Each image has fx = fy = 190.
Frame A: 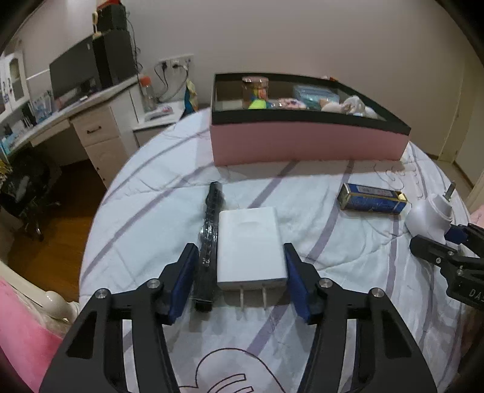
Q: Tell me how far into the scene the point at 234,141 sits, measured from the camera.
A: Roughly 17 centimeters
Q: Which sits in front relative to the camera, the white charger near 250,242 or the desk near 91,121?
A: The white charger
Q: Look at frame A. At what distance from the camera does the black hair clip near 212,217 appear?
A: Roughly 12 centimeters
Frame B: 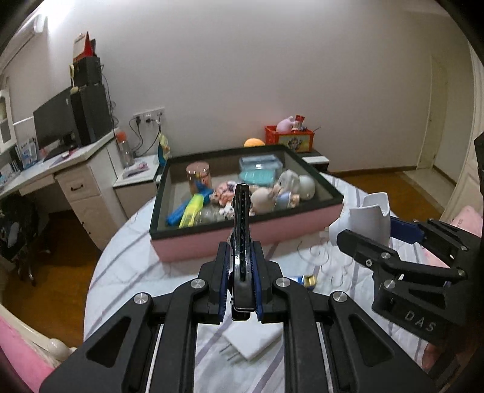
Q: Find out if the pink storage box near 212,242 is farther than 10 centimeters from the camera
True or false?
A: True
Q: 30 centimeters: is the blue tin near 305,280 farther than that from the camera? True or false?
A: False
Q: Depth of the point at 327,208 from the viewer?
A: Roughly 24 centimeters
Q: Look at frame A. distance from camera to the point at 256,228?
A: Roughly 11 centimeters
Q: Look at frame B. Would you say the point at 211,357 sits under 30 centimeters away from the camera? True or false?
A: True
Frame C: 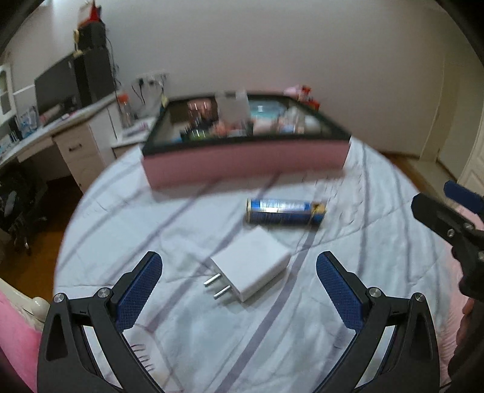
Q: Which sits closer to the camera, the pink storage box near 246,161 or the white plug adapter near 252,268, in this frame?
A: The white plug adapter
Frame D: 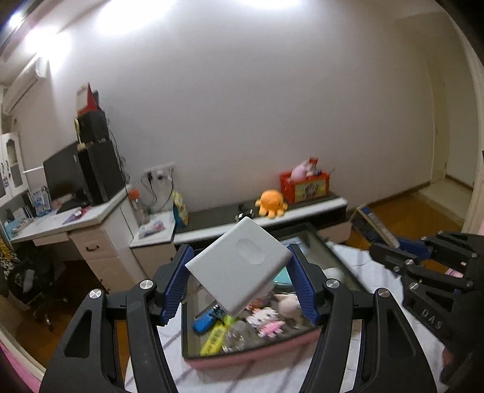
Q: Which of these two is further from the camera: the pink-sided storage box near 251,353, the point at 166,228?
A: The point at 166,228
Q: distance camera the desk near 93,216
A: Roughly 76 centimeters
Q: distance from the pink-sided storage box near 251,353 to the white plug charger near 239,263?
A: Roughly 18 centimeters
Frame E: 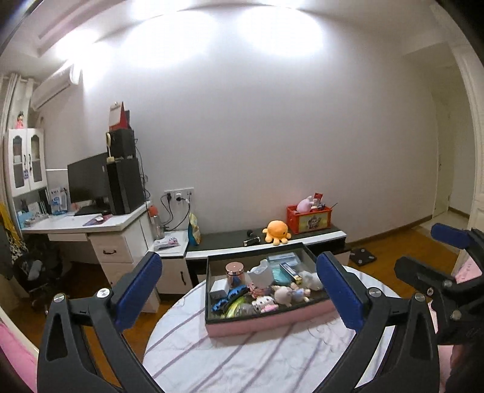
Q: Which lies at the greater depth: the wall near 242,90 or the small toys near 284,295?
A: The wall
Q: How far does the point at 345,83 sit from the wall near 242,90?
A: Roughly 99 centimeters
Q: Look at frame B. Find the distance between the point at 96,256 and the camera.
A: Roughly 102 centimeters
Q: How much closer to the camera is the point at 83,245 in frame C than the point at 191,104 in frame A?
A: 89 centimeters
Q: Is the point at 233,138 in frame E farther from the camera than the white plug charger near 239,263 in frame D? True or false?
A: True
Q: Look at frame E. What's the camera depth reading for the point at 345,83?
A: Roughly 127 centimeters
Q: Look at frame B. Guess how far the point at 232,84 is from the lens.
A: Roughly 111 centimeters
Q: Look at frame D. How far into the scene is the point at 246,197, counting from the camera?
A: Roughly 139 centimeters
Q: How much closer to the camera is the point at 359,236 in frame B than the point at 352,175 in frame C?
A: 13 centimeters
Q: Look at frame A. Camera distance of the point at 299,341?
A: Roughly 8 centimeters
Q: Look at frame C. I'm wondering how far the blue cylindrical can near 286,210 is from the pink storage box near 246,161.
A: Roughly 8 centimeters
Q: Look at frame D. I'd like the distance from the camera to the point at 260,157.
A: Roughly 129 centimeters
